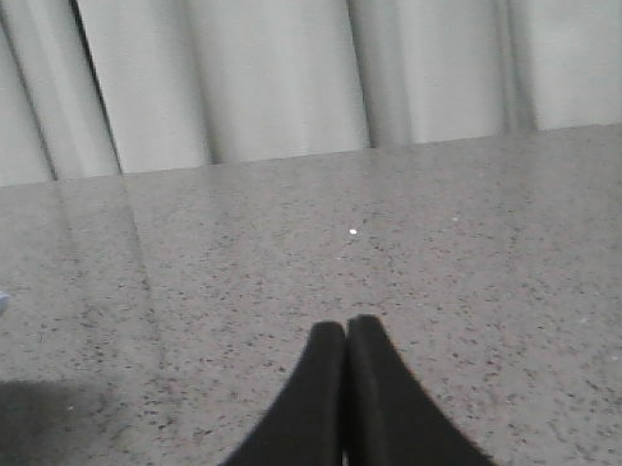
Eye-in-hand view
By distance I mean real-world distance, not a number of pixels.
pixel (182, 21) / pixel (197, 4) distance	23 millimeters
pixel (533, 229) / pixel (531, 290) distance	81 millimeters
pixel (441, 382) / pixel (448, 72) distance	395 millimeters
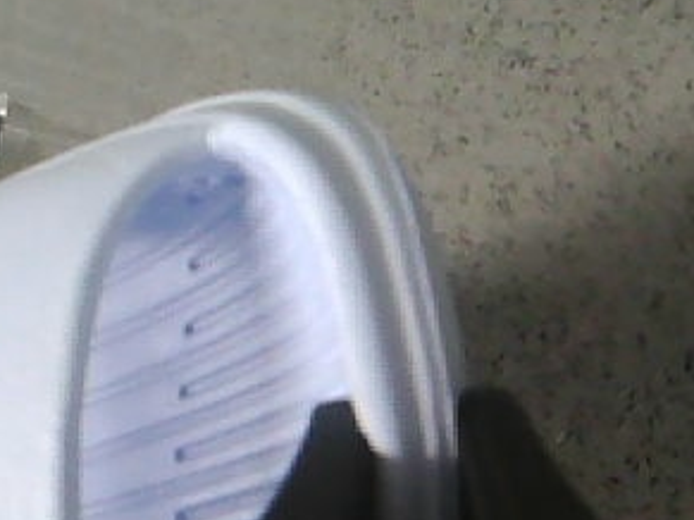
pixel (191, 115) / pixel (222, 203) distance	16 millimeters
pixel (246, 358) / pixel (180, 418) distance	13 millimeters
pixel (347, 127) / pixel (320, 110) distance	4 millimeters
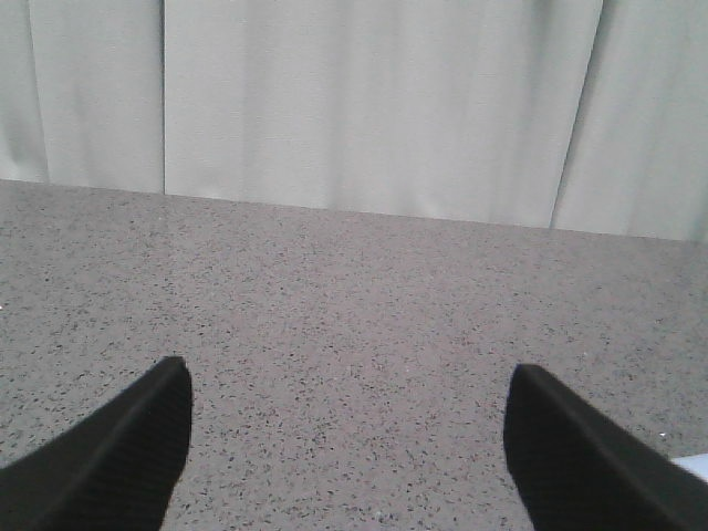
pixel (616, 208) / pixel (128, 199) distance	540 millimeters
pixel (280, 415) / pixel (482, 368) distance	149 millimeters
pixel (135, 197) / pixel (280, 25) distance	233 millimeters
